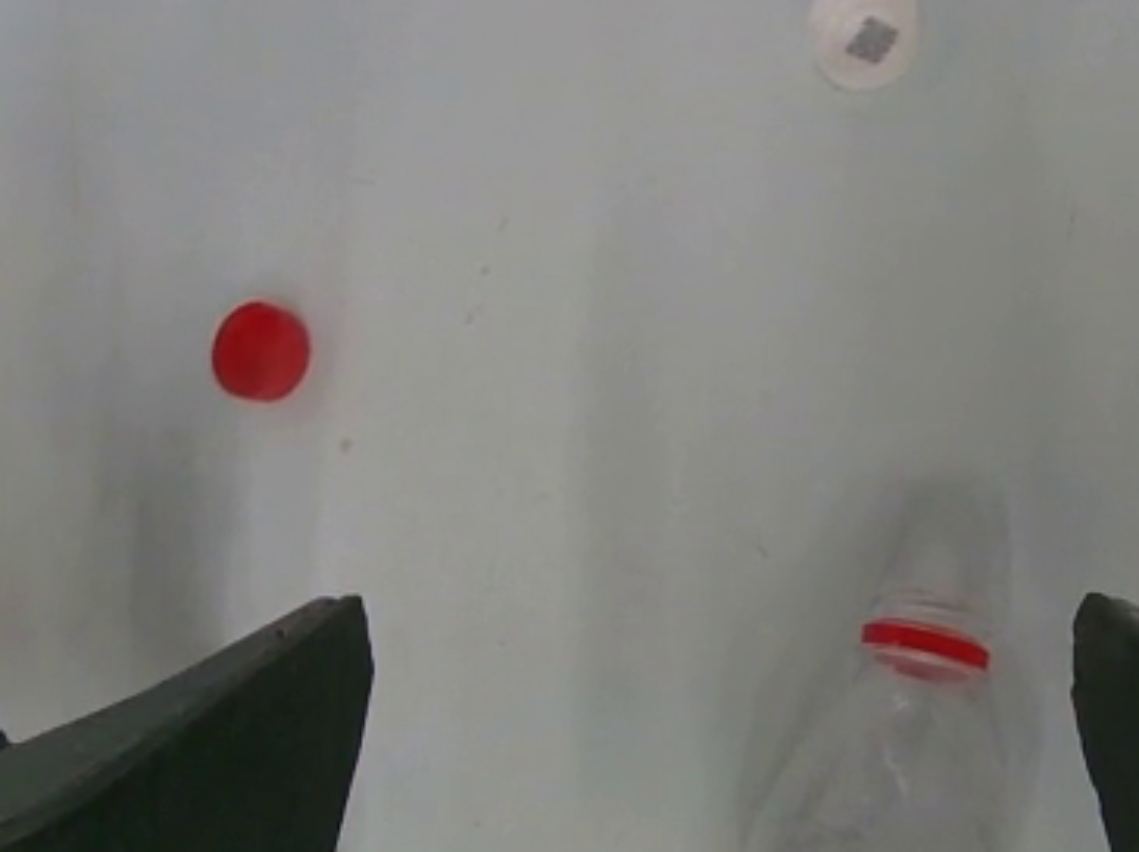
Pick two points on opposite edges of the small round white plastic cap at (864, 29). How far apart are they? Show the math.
Real size: about 3.1 cm
Edge pixels: (809, 29), (919, 29)
Size in pixels = 919 - 809 = 110 px
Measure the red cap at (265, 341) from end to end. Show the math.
Real size: about 3.0 cm
Edge pixels: (247, 397), (276, 308)
Size in pixels = sqrt((276 - 247)^2 + (397 - 308)^2) = 94 px
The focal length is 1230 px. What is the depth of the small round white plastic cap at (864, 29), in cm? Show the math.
Distance from the camera = focal length * real size / size in pixels = 1230 * 3.1 / 110 = 34.7 cm
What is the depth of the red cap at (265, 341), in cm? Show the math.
Distance from the camera = focal length * real size / size in pixels = 1230 * 3.0 / 94 = 39.3 cm
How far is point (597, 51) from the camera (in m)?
0.37
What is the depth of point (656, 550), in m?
0.34
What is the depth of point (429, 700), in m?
0.36
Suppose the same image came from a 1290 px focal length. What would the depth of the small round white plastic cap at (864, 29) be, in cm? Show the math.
Distance from the camera = focal length * real size / size in pixels = 1290 * 3.1 / 110 = 36.4 cm
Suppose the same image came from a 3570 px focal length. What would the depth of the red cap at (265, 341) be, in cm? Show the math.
Distance from the camera = focal length * real size / size in pixels = 3570 * 3.0 / 94 = 113.9 cm
